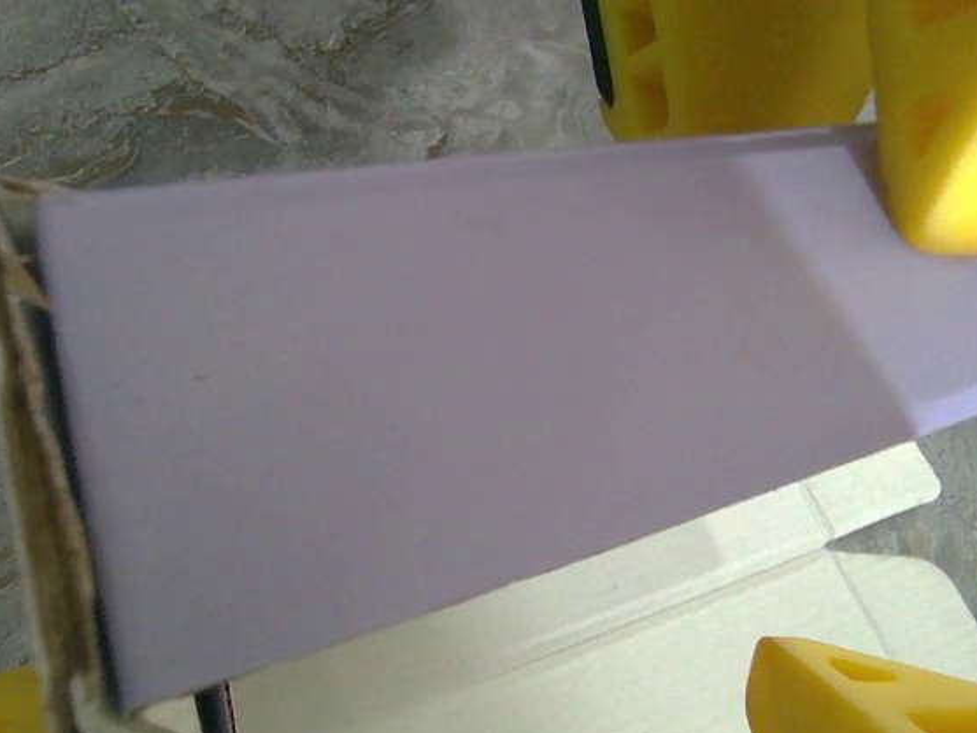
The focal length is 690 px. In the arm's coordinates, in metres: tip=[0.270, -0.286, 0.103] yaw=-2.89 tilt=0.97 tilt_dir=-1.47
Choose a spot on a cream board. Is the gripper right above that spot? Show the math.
Cream board: at (565, 705)
Spot straight below the gripper: (460, 680)
Error right in the image ≈ 0.048 m
Error up in the image ≈ 0.007 m, ignoring height (the point only appears below the landing spot because of the viewpoint)
Image right, in the arm's axes = (cos(yaw), sin(yaw)) = (cos(-2.89), sin(-2.89)) = (-0.969, -0.249)
Image up, in the arm's axes = (-sin(yaw), cos(yaw)) = (0.249, -0.969)
Move = error right * image right + error up * image up = 0.048 * (-0.969, -0.249) + 0.007 * (0.249, -0.969) = (-0.045, -0.019) m
New position = tip + move = (0.270, -0.286) + (-0.045, -0.019) = (0.225, -0.305) m
Distance to move = sqrt((-0.045)^2 + (-0.019)^2) = 0.049 m
Lined up (within 0.02 m)? 0.049 >= 0.02, so no
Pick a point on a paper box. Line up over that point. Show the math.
Paper box: at (346, 428)
Spot straight below the gripper: (460, 680)
Error right in the image ≈ -0.020 m
Error up in the image ≈ 0.010 m
Image right, in the arm's axes = (cos(yaw), sin(yaw)) = (cos(-2.89), sin(-2.89)) = (-0.969, -0.249)
Image up, in the arm's axes = (-sin(yaw), cos(yaw)) = (0.249, -0.969)
Move = error right * image right + error up * image up = -0.020 * (-0.969, -0.249) + 0.010 * (0.249, -0.969) = (0.022, -0.005) m
New position = tip + move = (0.270, -0.286) + (0.022, -0.005) = (0.292, -0.291) m
Distance to move = sqrt(0.022^2 + (-0.005)^2) = 0.023 m
Lined up before the move (within 0.02 m)? 0.023 >= 0.02, so no
